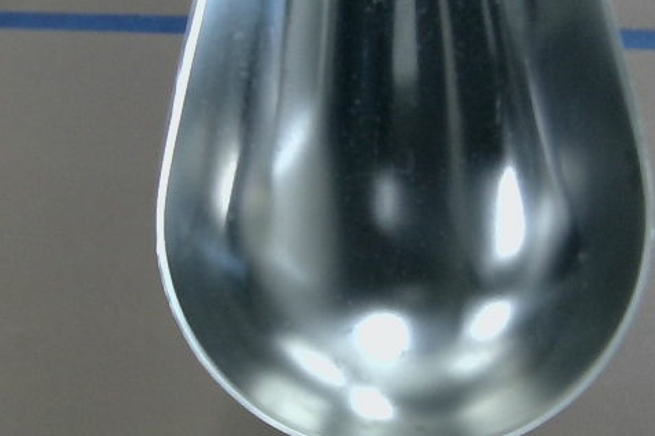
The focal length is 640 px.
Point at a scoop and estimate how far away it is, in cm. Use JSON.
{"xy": [405, 205], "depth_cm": 12.2}
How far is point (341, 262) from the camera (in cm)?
11.8
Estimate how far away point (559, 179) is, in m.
0.119
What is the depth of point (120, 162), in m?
0.316
